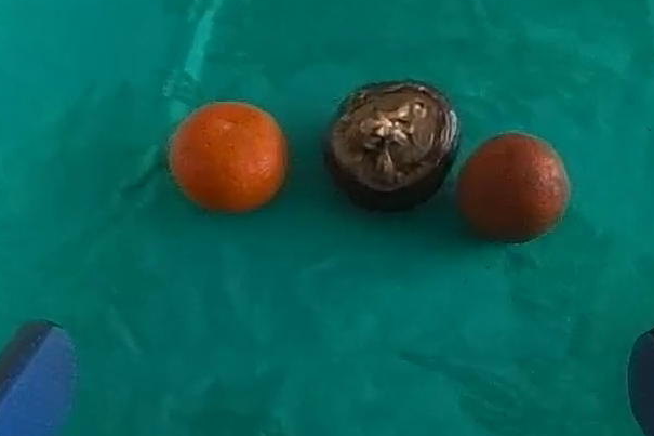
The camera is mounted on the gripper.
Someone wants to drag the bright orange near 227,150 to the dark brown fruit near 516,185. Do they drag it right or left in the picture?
Right

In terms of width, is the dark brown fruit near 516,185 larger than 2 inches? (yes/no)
No

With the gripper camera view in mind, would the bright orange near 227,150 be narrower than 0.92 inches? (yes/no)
No

